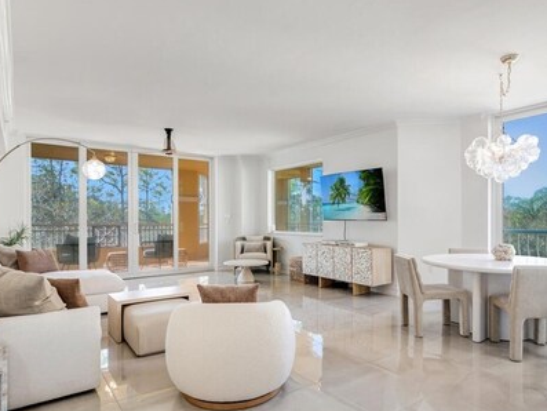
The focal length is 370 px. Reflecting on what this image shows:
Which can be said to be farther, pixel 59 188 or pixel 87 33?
pixel 59 188

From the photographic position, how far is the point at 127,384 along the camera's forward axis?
262 centimetres

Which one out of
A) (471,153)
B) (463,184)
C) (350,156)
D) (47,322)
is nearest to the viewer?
(47,322)

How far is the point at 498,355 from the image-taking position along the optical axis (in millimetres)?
3010

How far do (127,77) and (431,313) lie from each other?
14.2 ft

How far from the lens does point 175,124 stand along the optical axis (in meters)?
5.73

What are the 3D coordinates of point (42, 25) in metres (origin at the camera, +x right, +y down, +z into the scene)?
(-1.67, -1.29, 2.88)

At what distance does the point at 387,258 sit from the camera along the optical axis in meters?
5.49

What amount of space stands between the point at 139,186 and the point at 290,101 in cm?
411

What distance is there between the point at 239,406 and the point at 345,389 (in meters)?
0.75

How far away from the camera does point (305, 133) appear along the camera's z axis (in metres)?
6.27

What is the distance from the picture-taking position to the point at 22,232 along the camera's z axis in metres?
5.89

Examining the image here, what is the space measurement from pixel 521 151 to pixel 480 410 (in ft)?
7.90

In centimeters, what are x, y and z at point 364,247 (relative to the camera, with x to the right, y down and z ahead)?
(143, 67, 565)

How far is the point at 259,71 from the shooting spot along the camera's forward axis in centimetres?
368

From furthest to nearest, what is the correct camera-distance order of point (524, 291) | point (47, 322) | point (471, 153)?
point (471, 153)
point (524, 291)
point (47, 322)

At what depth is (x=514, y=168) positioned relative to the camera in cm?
342

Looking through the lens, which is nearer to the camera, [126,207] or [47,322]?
[47,322]

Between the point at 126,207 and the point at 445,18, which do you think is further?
the point at 126,207

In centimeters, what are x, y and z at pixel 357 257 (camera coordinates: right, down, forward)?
(130, 81, 554)

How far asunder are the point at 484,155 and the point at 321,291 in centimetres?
329

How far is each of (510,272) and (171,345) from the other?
8.85ft

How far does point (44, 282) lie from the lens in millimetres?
2401
